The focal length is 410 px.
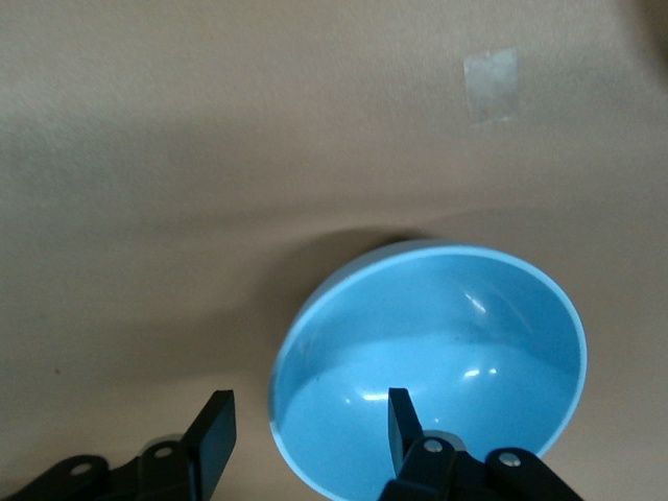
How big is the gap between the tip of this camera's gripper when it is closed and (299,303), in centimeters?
5.7

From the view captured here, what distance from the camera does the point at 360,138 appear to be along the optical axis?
0.595ft

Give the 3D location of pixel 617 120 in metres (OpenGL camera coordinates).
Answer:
(0.133, 0.064, -0.191)

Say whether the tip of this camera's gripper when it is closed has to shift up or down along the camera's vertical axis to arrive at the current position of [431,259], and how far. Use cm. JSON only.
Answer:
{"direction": "up", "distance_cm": 6.0}

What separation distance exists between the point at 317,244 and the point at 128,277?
0.092m

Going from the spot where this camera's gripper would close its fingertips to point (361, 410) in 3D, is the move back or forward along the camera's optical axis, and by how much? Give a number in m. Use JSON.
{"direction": "forward", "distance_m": 0.045}

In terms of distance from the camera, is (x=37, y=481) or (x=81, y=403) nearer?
(x=37, y=481)

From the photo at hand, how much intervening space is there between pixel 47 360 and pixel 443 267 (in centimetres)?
20.3

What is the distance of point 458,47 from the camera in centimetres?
17.3

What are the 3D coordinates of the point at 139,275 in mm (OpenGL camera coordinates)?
(-95, -10, -193)

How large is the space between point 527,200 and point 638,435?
191mm

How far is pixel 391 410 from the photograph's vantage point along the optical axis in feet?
0.459

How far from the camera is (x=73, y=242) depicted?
184mm

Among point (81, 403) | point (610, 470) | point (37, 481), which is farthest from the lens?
point (610, 470)

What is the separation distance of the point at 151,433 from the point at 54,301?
90 millimetres

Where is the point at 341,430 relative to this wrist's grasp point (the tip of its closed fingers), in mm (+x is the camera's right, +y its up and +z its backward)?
(13, -23, -32)

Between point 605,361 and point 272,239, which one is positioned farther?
point 605,361

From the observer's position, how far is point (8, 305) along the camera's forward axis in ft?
0.627

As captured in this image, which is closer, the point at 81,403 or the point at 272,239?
the point at 272,239

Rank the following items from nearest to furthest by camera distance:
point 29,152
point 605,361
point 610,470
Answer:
point 29,152
point 605,361
point 610,470

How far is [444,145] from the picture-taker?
0.186 m

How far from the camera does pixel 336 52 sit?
6.63 inches

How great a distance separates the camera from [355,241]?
0.649 ft

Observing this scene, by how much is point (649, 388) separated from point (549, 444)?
12.1cm

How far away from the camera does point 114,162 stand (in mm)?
174

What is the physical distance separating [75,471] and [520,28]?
222 millimetres

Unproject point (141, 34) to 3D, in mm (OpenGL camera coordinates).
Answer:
(-78, 87, -159)
